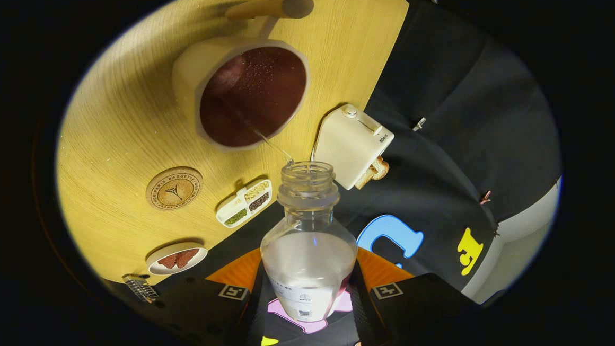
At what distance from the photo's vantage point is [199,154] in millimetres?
207

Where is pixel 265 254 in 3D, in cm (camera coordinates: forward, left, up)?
(9.8, 2.7, -5.9)

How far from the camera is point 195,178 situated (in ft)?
0.69

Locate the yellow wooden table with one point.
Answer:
(117, 123)

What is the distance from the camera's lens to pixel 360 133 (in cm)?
35.7

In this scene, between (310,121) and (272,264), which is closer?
(272,264)

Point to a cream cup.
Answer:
[201, 70]

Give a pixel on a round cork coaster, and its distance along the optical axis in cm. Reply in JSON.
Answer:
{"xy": [174, 188], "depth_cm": 17.6}

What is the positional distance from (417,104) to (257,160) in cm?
97.1

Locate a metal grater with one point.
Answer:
(141, 287)

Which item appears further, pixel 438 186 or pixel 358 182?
pixel 438 186

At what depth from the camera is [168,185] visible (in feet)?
0.54

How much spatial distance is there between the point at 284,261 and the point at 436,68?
110.8cm

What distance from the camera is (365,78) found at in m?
0.39

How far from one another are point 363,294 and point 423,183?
89.8 centimetres

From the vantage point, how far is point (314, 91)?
0.29m

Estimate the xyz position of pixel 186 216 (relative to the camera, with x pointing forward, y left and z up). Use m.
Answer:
(0.239, 0.211, -0.087)

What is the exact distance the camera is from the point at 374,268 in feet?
0.30

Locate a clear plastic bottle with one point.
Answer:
(308, 240)

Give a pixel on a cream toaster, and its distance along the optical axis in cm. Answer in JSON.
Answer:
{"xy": [351, 145], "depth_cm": 36.7}

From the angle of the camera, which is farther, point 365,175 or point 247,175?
point 365,175

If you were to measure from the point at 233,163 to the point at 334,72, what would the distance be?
27.3cm

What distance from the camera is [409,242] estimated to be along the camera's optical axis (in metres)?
0.60
